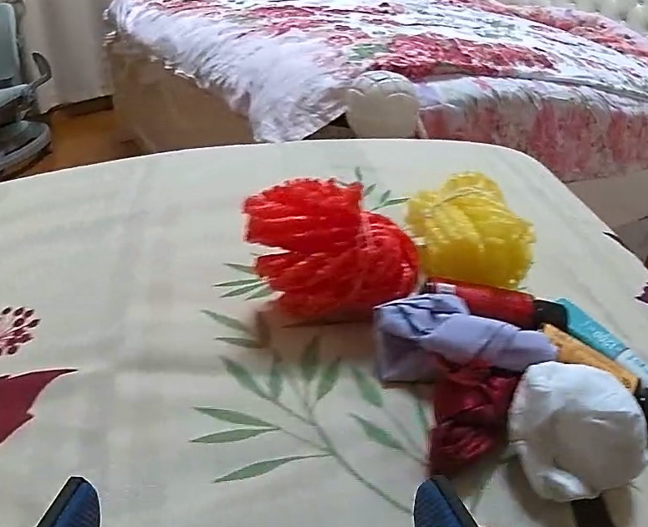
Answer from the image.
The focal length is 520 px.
(1) Is the point at [358, 27] more remote from the camera than the point at [291, 379]? Answer yes or no.
Solution: Yes
(2) What depth does the camera see the point at [477, 507] at in centimeters? Round it. Leave out the unit.
Solution: 16
(3) Compared with the point at [124, 434], is the point at [475, 5] closer to the camera? Answer yes or no.
Solution: No
(4) Distance of the point at [343, 58] from the lens in centimeters? Round it. Leave out the unit.
Solution: 69
